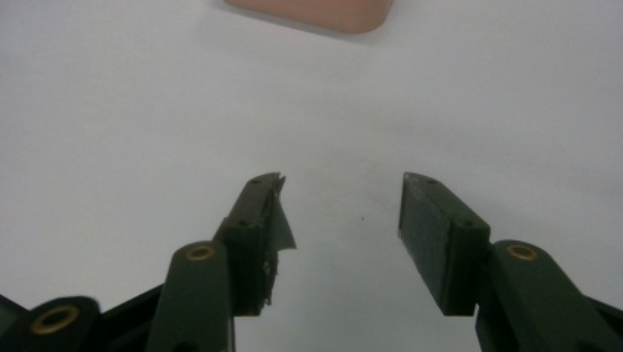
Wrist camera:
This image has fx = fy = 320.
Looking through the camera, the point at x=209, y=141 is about 181 mm away.
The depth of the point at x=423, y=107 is 181 mm.
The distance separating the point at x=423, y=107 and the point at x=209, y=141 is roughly 123 mm.
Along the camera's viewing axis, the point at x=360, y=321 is 140 mm out.
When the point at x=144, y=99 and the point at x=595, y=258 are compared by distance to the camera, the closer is the point at x=595, y=258.
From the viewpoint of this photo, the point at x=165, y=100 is 194 mm away.
